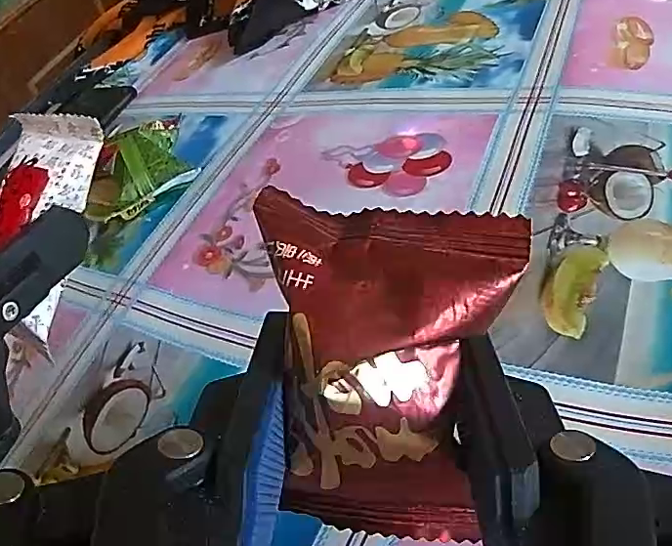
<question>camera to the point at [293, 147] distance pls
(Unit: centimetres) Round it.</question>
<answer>29</answer>
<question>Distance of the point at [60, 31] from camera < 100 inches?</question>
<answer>Yep.</answer>
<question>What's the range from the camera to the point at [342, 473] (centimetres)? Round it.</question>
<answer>10</answer>
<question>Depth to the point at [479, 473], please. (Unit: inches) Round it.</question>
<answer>3</answer>
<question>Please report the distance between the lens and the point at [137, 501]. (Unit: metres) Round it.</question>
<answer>0.07</answer>
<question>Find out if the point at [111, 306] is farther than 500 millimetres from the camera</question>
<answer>Nope.</answer>
